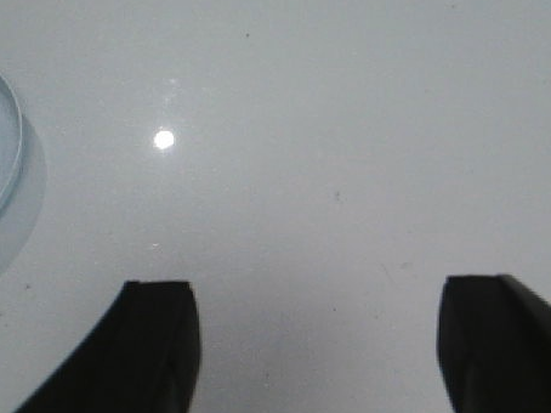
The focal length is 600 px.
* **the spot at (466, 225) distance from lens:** 0.376 m
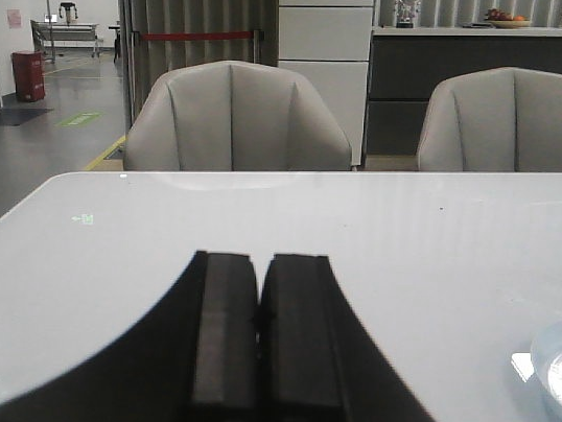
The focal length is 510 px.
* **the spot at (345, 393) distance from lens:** 0.075 m
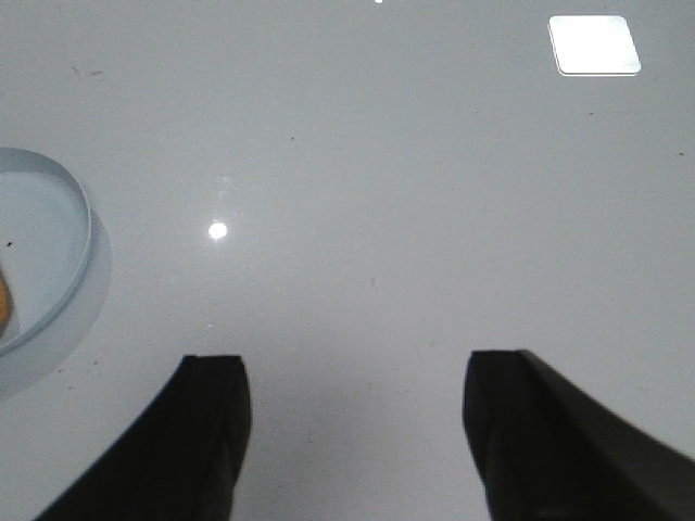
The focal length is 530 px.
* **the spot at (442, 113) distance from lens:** 0.468 m
